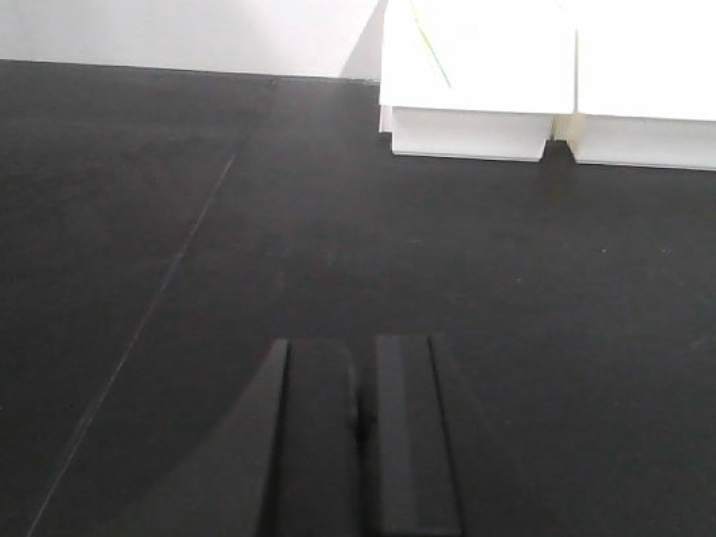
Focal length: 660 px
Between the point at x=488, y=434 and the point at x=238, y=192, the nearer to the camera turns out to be the point at x=488, y=434.
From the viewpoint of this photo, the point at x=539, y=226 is 0.47 metres away.
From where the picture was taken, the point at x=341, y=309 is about 0.39 metres away.
